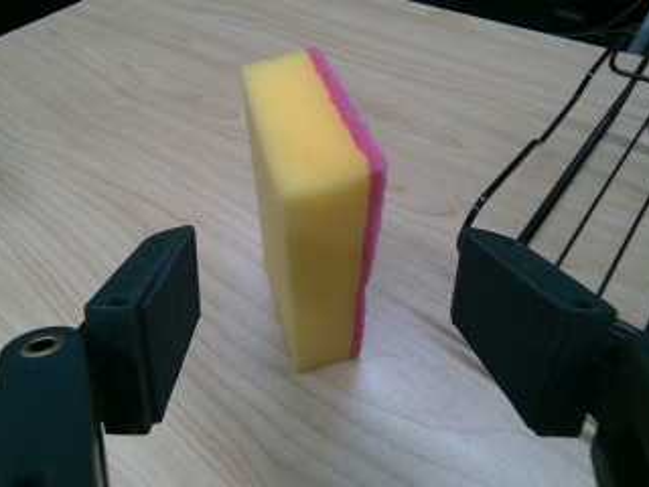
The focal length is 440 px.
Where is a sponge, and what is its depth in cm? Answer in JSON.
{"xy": [315, 203], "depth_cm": 11.6}
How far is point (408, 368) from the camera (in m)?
0.191
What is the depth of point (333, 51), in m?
0.373
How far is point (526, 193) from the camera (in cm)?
25.4
